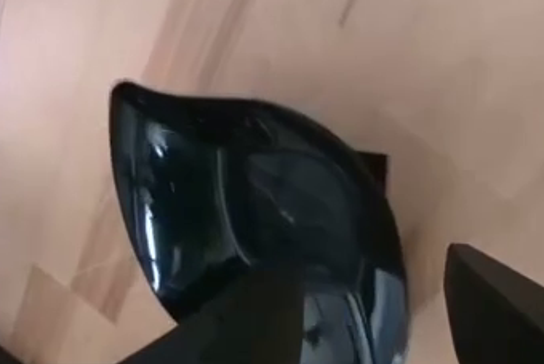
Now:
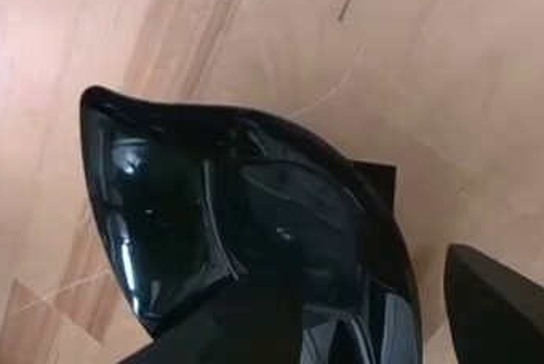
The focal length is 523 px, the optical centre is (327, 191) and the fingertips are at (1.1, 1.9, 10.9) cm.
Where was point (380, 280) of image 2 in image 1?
[370, 259]
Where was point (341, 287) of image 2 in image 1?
[337, 264]
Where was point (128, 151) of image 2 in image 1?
[155, 137]
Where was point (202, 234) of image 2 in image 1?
[215, 216]
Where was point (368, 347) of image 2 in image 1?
[363, 317]
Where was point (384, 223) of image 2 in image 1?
[379, 207]
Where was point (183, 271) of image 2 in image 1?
[203, 242]
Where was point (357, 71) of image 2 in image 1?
[356, 68]
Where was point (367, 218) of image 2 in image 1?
[362, 202]
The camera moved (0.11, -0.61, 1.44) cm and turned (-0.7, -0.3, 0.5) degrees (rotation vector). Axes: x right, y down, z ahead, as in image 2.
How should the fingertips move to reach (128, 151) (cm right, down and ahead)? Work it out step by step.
Same point in image 1: (155, 137)
Lens distortion: small
Corrected for the turn = (155, 137) rotated by (0.7, 0.3, -0.5) degrees = (157, 132)
Disparity in x = 157 − 128 = 29 px
Pixels from centre = 157 − 327 = -170 px
Depth = (focal length × move right − pixels from centre × move ahead) ÷ disparity = (523 × 0.11 − (-170) × 1.44) ÷ 29 = (57.53 − (-244.8)) ÷ 29 = 302.33 ÷ 29 = 10.4 cm
Right of the camera = (x − centre x) × depth ÷ focal length = (128 − 327) × 10.4 ÷ 523 = -4.0 cm
Down from the camera = (y − centre y) × depth ÷ focal length = (151 − 191) × 10.4 ÷ 523 = -0.8 cm
Offset = (right, down, depth) − fingertips = (-4.0, -0.8, 10.4) − (1.1, 1.9, 10.9) = (-5.1, -2.7, -0.5) cm
Between the fingers? no
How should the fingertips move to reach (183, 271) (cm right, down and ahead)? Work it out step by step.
Same point in image 1: (203, 242)
Lens distortion: small
Corrected for the turn = (203, 242) rotated by (0.7, 0.3, -0.5) degrees = (206, 237)
Disparity in y = 237 − 271 = -34 px
Pixels from centre = 237 − 191 = 46 px
Depth = (focal length × move down − pixels from centre × move ahead) ÷ disparity = (523 × (-0.61) − 46 × 1.44) ÷ (-34) = (-319.03 − 66.24) ÷ (-34) = -385.27 ÷ (-34) = 11.3 cm
Right of the camera = (x − centre x) × depth ÷ focal length = (183 − 327) × 11.3 ÷ 523 = -3.1 cm
Down from the camera = (y − centre y) × depth ÷ focal length = (271 − 191) × 11.3 ÷ 523 = 1.7 cm
Offset = (right, down, depth) − fingertips = (-3.1, 1.7, 11.3) − (1.1, 1.9, 10.9) = (-4.2, -0.2, 0.4) cm
Between the fingers? maybe
